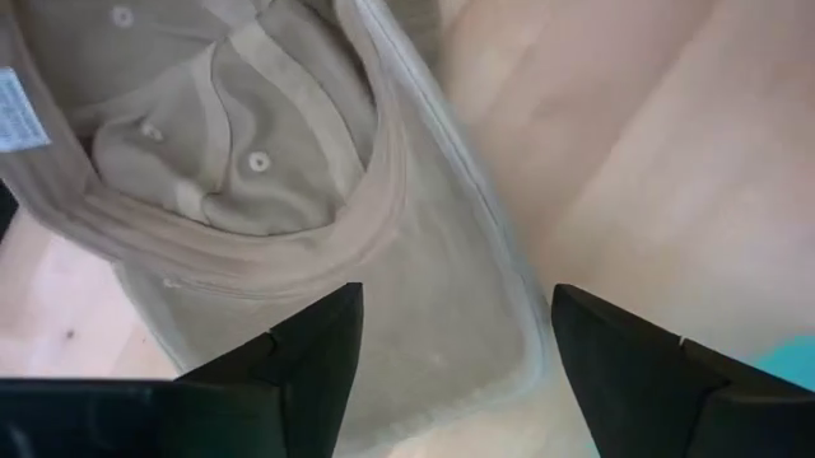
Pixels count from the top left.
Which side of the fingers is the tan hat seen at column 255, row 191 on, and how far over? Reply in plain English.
The side offset from the fingertips to the tan hat seen at column 255, row 191 works out to 0.078 m left.

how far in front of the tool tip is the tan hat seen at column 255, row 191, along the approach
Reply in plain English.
The gripper's remaining advance to be level with the tan hat seen at column 255, row 191 is 0.077 m.

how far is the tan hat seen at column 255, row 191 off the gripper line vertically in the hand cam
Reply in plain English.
In the end effector frame, the vertical misalignment between the approach axis and the tan hat seen at column 255, row 191 is 0.011 m up.

